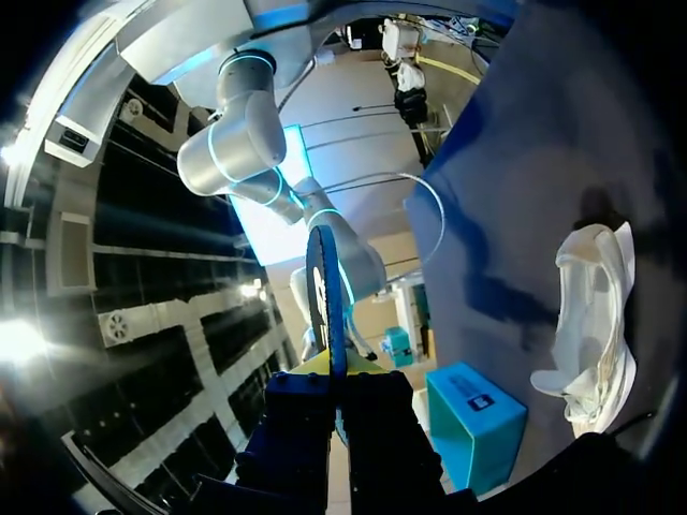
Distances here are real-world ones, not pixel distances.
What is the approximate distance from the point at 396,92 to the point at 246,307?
21.758 feet

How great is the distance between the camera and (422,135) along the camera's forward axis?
6.655ft

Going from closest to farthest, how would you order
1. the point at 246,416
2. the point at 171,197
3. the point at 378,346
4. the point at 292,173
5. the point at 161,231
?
the point at 292,173 < the point at 378,346 < the point at 161,231 < the point at 171,197 < the point at 246,416

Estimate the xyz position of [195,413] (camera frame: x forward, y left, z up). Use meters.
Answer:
(3.425, 3.235, -3.349)

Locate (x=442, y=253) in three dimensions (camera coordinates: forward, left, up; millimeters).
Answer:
(689, -330, 30)

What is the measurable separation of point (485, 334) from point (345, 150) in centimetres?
208.3

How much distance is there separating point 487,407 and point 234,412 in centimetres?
639.1

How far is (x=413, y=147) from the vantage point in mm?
2057

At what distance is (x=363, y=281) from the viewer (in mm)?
412

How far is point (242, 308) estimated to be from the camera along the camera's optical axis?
631.9 cm

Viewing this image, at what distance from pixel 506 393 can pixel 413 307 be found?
1.485m

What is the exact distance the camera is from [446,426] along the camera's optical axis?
0.616m

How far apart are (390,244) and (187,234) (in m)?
5.187

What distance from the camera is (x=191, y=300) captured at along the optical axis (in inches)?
178.91

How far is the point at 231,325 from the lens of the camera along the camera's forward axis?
5.684 meters

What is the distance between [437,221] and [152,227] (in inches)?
218.10

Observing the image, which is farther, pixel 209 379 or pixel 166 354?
pixel 209 379

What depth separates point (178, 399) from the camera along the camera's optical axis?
10.455 feet

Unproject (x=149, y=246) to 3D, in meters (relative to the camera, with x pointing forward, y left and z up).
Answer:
(3.619, 4.165, 0.363)

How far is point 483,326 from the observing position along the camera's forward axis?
48.8 centimetres

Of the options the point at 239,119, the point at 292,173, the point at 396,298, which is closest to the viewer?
the point at 239,119

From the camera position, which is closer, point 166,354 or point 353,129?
point 353,129

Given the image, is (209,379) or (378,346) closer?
(378,346)
